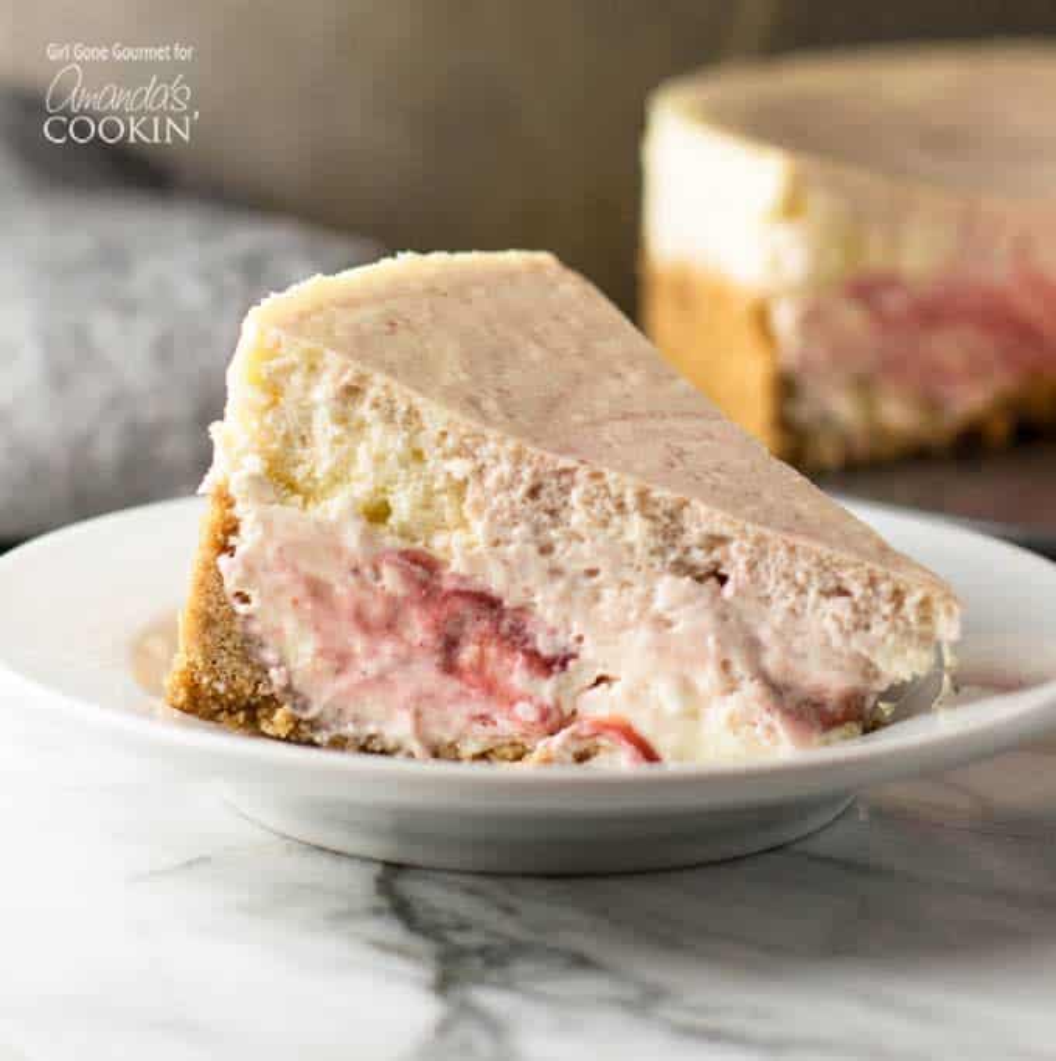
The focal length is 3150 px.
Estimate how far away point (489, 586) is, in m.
0.44
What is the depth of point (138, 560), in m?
0.48
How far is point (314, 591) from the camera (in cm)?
44.3
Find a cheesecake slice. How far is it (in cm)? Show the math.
Location: (522, 538)
Edges: (218, 463), (951, 637)
Size in the image = √((951 - 218)² + (637 - 463)²) = 753 px
Physical size ≈ 10.5 cm
Depth = focal length · physical size / size in the image = 3150 · 10.5 / 753 = 43.9 cm
